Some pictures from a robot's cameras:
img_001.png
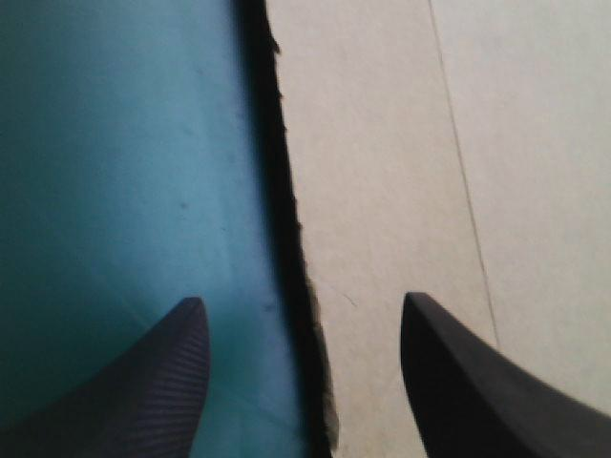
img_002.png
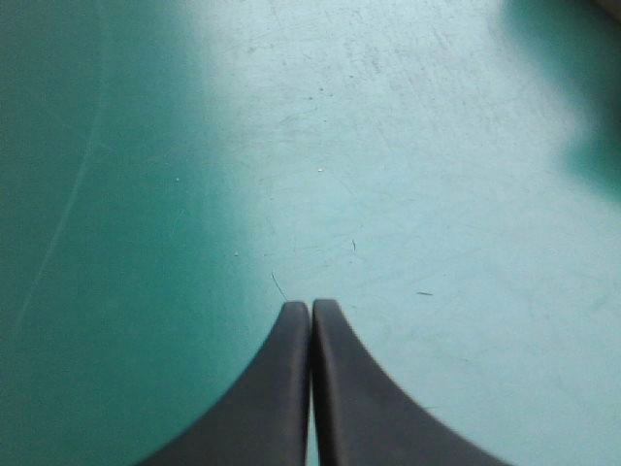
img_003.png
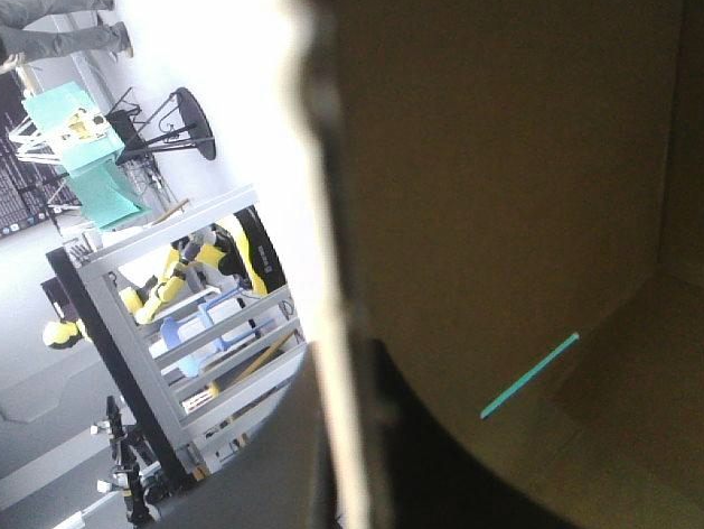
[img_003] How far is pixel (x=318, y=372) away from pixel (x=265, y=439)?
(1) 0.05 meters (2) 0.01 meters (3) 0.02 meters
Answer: 3
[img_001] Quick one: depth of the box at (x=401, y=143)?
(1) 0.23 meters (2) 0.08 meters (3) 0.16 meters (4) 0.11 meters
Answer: 1
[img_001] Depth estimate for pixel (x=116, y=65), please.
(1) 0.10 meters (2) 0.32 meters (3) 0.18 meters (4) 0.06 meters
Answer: 3
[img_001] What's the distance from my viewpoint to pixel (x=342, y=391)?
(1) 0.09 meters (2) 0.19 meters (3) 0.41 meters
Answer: 2
